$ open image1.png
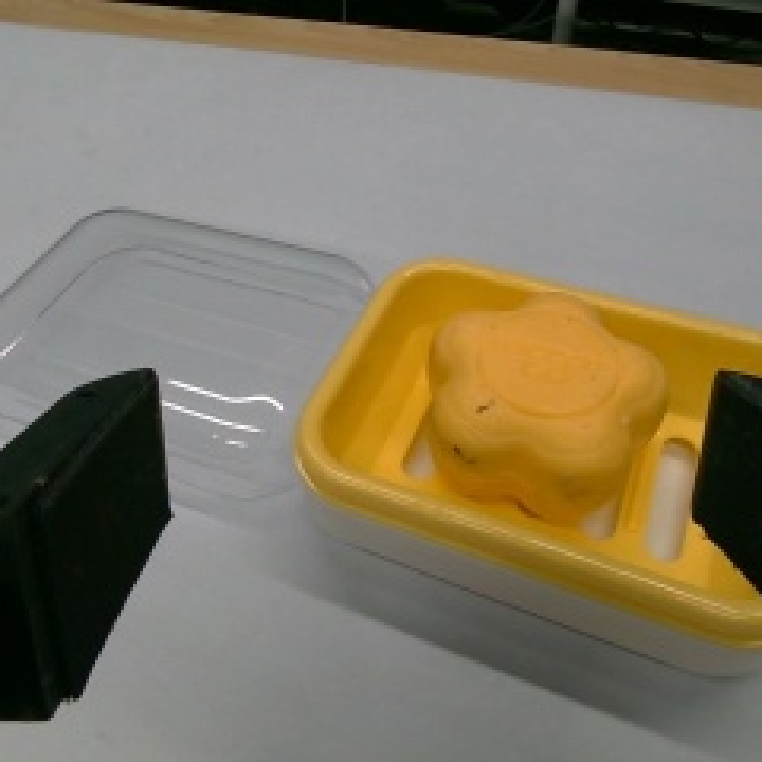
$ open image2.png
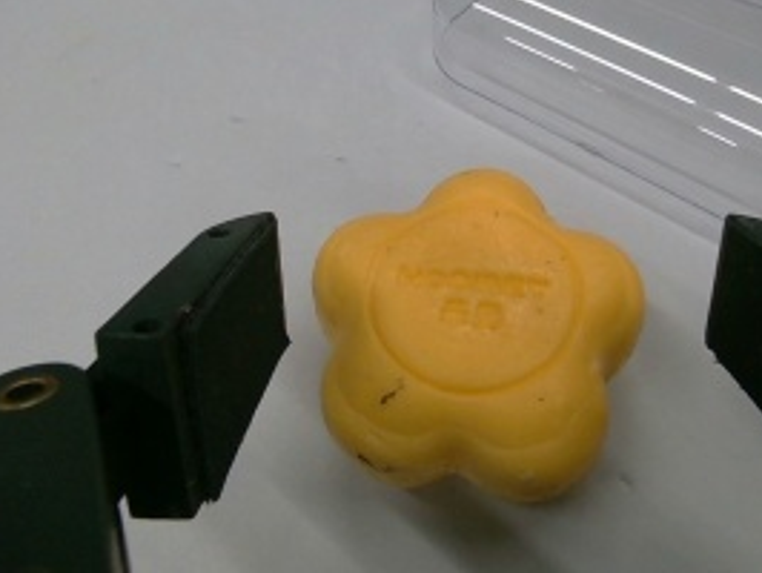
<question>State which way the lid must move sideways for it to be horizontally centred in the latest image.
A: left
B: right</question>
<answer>A</answer>
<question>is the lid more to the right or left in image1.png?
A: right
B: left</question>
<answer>B</answer>
